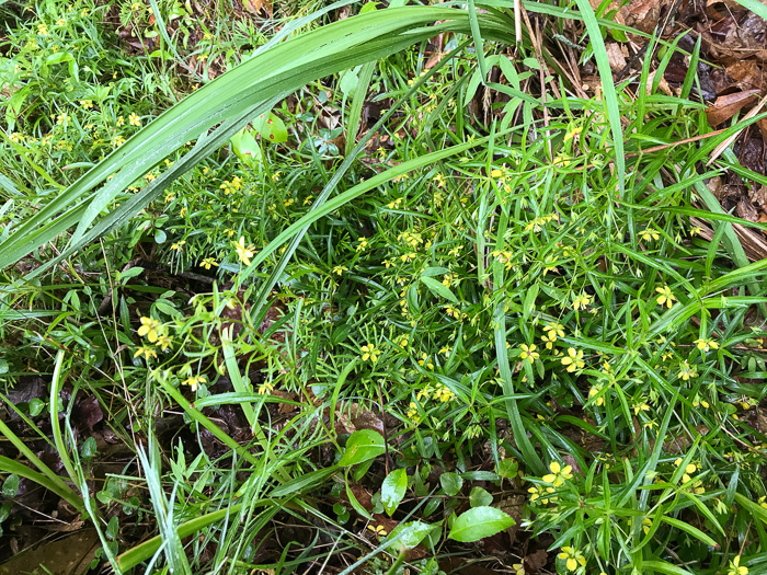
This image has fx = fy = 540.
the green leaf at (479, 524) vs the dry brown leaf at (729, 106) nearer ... the green leaf
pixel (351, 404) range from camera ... 61.5 cm
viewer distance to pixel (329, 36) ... 45.5 cm
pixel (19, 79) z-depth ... 88.3 cm
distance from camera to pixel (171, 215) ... 73.0 cm
